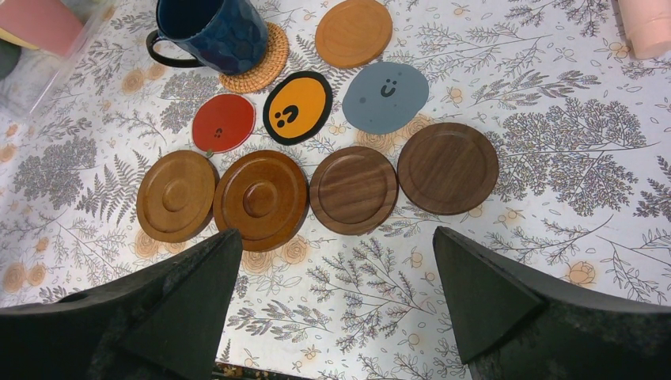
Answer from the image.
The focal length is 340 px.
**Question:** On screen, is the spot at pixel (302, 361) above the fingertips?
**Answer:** No

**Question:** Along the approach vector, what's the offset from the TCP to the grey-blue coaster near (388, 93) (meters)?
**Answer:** 0.230m

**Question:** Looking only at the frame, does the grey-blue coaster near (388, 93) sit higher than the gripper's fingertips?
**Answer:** Yes

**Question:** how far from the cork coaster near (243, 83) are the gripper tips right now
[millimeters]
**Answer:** 329mm

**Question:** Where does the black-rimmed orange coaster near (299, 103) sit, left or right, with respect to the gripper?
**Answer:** Left

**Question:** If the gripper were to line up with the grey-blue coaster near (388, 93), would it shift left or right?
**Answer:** Right

